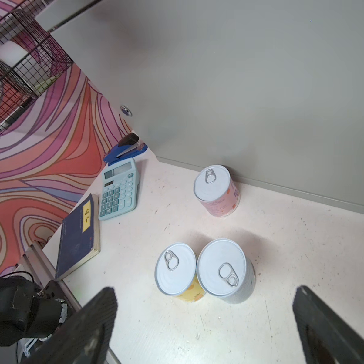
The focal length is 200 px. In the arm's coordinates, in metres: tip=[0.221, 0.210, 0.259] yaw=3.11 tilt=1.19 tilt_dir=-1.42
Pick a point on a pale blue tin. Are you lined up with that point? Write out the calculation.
Pale blue tin: at (222, 270)
Where the gripper would land, going straight down: (279, 336)
Offset right in the picture ≈ -0.053 m
Offset up in the picture ≈ 0.069 m
Picture right, in the arm's axes = (cos(yaw), sin(yaw)) = (cos(3.11), sin(3.11)) = (-1.000, 0.032)
Picture up, in the arm's axes = (-sin(yaw), cos(yaw)) = (-0.032, -1.000)
Move = offset right × picture right + offset up × picture up = -0.053 × (-1.000, 0.032) + 0.069 × (-0.032, -1.000) = (0.051, -0.071) m
Target = tip + move = (0.221, 0.210) + (0.051, -0.071) = (0.272, 0.139) m
Distance to move = √(0.051² + (-0.071)²) = 0.087 m
Lined up (within 0.02 m)? 0.087 ≥ 0.02, so no
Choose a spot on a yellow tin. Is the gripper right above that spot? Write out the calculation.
Yellow tin: at (175, 267)
Where the gripper would land, going straight down: (279, 336)
Offset right in the picture ≈ -0.131 m
Offset up in the picture ≈ 0.083 m
Picture right, in the arm's axes = (cos(yaw), sin(yaw)) = (cos(3.11), sin(3.11)) = (-1.000, 0.032)
Picture up, in the arm's axes = (-sin(yaw), cos(yaw)) = (-0.032, -1.000)
Move = offset right × picture right + offset up × picture up = -0.131 × (-1.000, 0.032) + 0.083 × (-0.032, -1.000) = (0.128, -0.087) m
Target = tip + move = (0.221, 0.210) + (0.128, -0.087) = (0.349, 0.123) m
Distance to move = √(0.128² + (-0.087)²) = 0.155 m
Lined up (within 0.02 m)? 0.155 ≥ 0.02, so no
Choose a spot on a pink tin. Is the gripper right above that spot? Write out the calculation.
Pink tin: at (215, 189)
Where the gripper would land, going straight down: (279, 336)
Offset right in the picture ≈ -0.057 m
Offset up in the picture ≈ 0.201 m
Picture right, in the arm's axes = (cos(yaw), sin(yaw)) = (cos(3.11), sin(3.11)) = (-1.000, 0.032)
Picture up, in the arm's axes = (-sin(yaw), cos(yaw)) = (-0.032, -1.000)
Move = offset right × picture right + offset up × picture up = -0.057 × (-1.000, 0.032) + 0.201 × (-0.032, -1.000) = (0.051, -0.203) m
Target = tip + move = (0.221, 0.210) + (0.051, -0.203) = (0.272, 0.007) m
Distance to move = √(0.051² + (-0.203)²) = 0.209 m
Lined up (within 0.02 m)? 0.209 ≥ 0.02, so no
